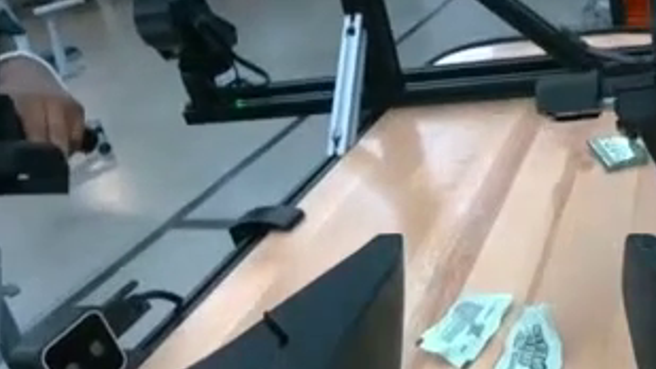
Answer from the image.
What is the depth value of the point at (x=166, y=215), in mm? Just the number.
2861
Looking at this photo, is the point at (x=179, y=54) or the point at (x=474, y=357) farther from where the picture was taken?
point at (x=179, y=54)
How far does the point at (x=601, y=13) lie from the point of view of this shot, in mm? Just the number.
2481
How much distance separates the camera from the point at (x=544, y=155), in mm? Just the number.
545
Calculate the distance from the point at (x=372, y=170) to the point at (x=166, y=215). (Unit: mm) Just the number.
2341
